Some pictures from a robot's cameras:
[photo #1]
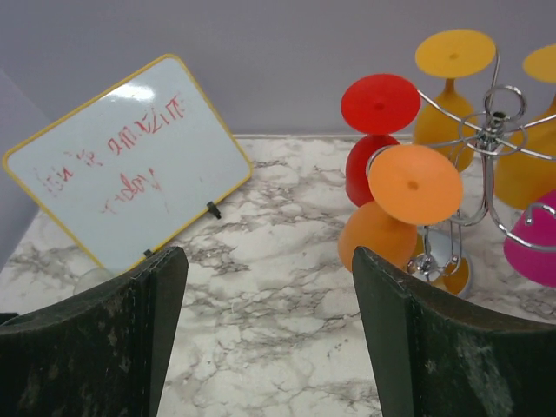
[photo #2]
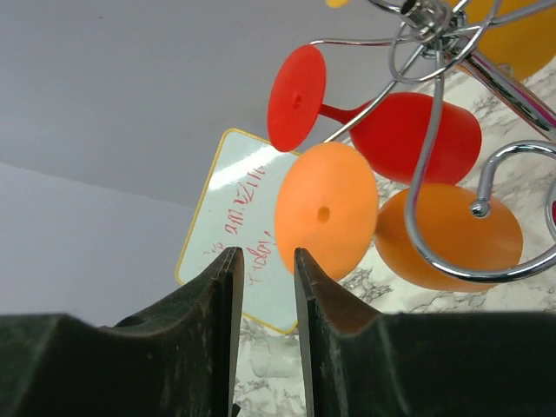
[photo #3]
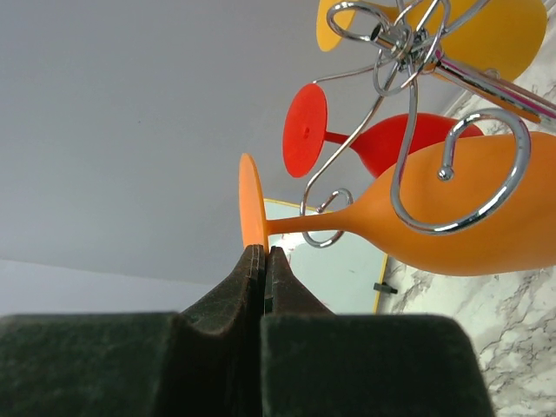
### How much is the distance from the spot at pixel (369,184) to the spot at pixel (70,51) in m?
0.583m

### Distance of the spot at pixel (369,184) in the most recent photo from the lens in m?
0.746m

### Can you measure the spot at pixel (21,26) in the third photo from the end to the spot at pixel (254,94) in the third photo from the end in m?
0.467m

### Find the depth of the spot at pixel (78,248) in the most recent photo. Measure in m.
0.834m

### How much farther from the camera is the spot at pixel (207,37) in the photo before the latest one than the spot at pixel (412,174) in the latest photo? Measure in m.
0.348m

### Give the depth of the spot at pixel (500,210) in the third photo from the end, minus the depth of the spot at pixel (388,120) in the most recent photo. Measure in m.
0.312m

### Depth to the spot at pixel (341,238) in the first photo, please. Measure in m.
0.409m

